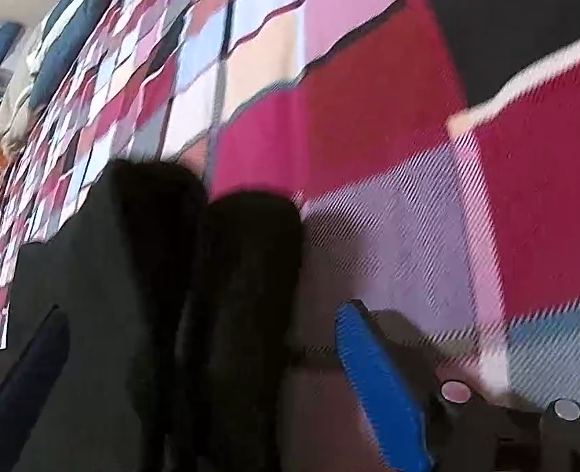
pixel [483, 87] z distance from camera:
112 millimetres
pixel [52, 70] z distance from camera:
924 millimetres
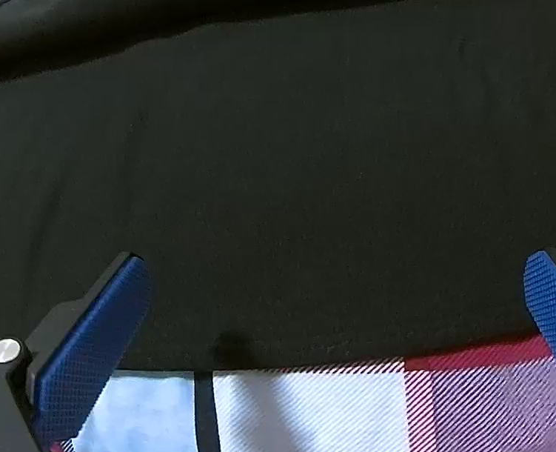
pixel [405, 36] z distance from camera:
173 millimetres
pixel [350, 388] z distance from camera:
129 millimetres
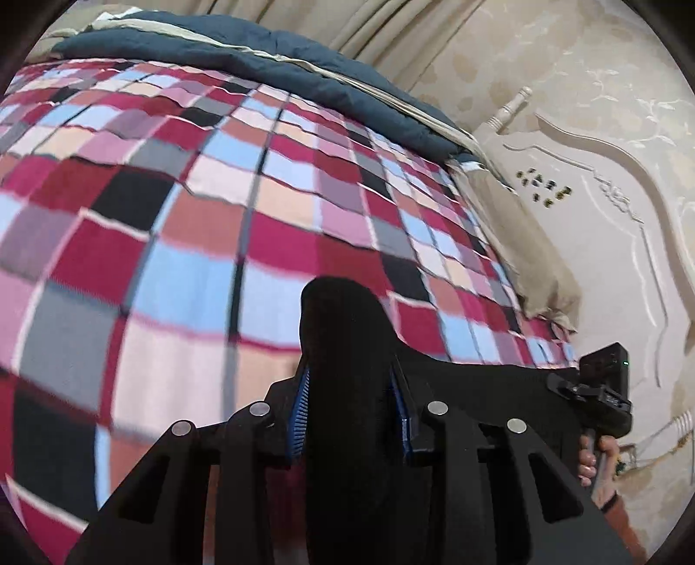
pixel [440, 428] z distance from camera:
69 millimetres
pixel [274, 80] z distance from camera:
422 millimetres
